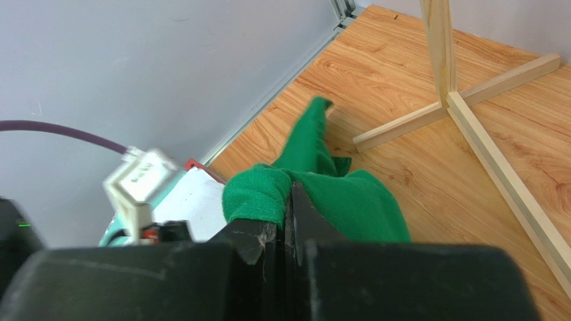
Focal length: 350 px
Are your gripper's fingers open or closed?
Closed

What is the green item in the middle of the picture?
It is a piece of cloth.

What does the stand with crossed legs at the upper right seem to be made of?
Wood

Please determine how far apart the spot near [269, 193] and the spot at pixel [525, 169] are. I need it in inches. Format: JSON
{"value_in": 15.2}

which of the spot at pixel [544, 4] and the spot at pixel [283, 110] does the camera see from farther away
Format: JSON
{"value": "spot at pixel [283, 110]"}

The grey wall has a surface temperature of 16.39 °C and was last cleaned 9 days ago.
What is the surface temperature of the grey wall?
16.39 °C

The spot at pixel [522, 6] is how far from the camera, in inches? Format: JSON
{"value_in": 16.1}

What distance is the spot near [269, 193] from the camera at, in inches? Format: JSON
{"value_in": 4.9}

